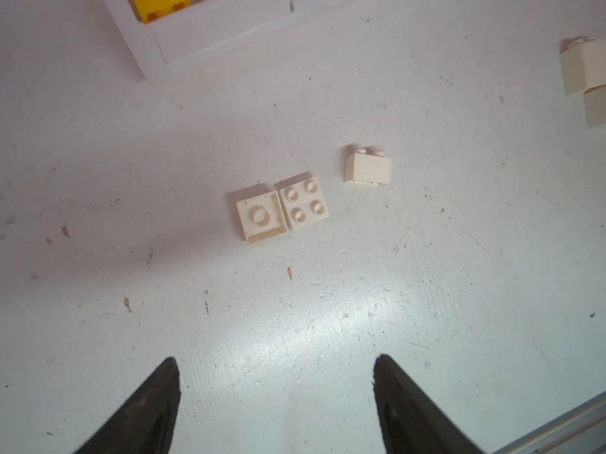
After a quarter turn clockwise of the image, which of the small white brick seen at (x=581, y=63) or the studs-up white brick seen at (x=367, y=167) lies closer to the left edge?
The studs-up white brick.
After rotating the image 180 degrees, is the studs-up white brick seen at (x=367, y=167) on the left or right of the small white brick seen at (x=581, y=63)?
Right.
If the frame were rotated by two half-turns, where would the small white brick seen at (x=581, y=63) sit relative to the white lego seen at (x=259, y=209), left or right?
Right.
In the horizontal range covered by the studs-up white brick seen at (x=367, y=167) and the white lego seen at (x=259, y=209), is the studs-up white brick seen at (x=367, y=167) at the left or right end?
Right.
